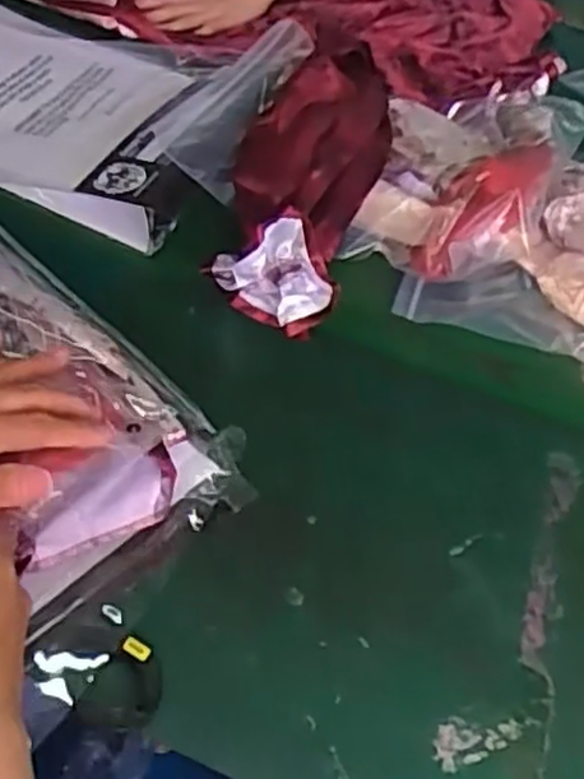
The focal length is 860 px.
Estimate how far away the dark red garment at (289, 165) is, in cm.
79.7
